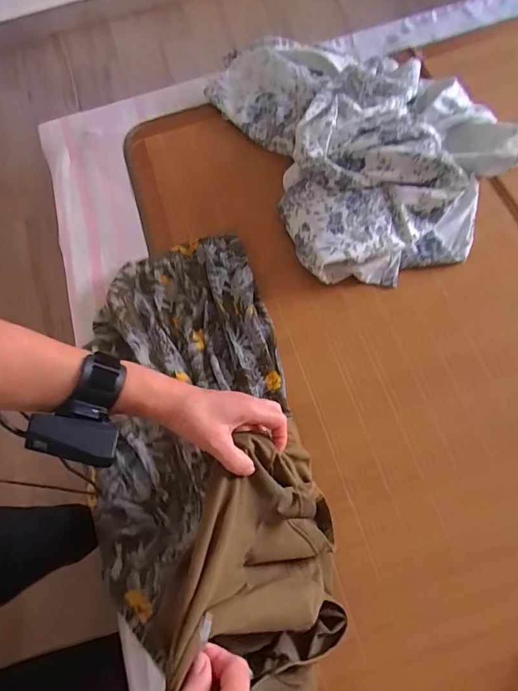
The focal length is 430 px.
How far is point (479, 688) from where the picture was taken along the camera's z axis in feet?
1.880

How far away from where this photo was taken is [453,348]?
80.5 centimetres

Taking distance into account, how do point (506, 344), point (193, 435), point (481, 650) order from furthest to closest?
point (506, 344), point (481, 650), point (193, 435)

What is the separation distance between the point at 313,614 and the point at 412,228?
2.135 ft

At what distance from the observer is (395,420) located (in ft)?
2.529

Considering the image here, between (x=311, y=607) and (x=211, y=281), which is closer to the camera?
(x=311, y=607)

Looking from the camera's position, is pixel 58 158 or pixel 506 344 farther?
pixel 58 158

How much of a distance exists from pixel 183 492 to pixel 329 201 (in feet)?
1.898

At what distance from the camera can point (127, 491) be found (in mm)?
732

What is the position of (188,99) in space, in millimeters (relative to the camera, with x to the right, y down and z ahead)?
(-169, -592, 1048)

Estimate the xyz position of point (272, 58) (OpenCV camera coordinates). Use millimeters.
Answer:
(30, -651, 984)

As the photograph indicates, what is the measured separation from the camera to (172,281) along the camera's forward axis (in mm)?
867

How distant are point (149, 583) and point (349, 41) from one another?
50.14 inches

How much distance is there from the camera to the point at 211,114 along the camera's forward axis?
1.052 metres

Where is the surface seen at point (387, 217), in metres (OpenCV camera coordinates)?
(0.238, -0.237, 0.792)

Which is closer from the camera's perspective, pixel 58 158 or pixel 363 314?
pixel 363 314

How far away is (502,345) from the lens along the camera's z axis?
79.5cm

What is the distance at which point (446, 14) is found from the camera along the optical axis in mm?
1140

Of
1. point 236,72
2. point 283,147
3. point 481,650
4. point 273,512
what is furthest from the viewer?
point 236,72

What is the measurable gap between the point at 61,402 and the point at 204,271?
21.00 inches

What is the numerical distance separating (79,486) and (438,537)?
64.3 centimetres

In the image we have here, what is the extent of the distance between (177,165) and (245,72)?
0.918ft

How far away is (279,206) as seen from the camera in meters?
0.909
